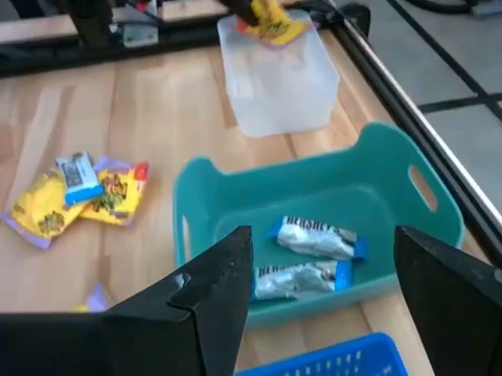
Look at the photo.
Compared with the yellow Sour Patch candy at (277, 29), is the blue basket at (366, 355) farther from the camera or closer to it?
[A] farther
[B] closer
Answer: [B] closer
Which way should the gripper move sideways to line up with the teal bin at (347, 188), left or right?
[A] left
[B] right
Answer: [B] right
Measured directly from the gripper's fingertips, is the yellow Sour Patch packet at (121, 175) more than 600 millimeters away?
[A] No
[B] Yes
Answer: [A] No
